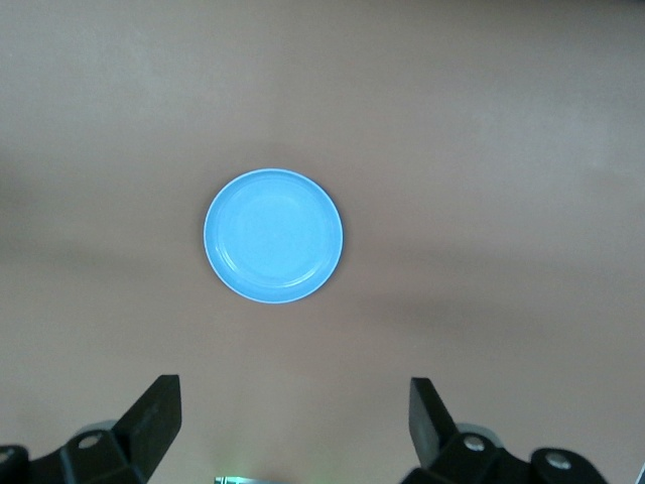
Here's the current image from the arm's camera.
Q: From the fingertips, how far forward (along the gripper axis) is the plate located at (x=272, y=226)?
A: Around 0.416 metres forward.
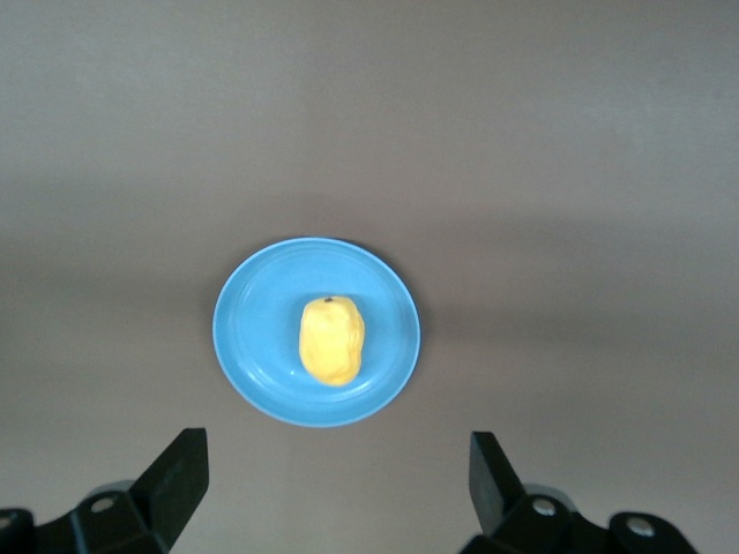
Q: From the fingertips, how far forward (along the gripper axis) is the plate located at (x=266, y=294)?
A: Around 0.272 metres forward.
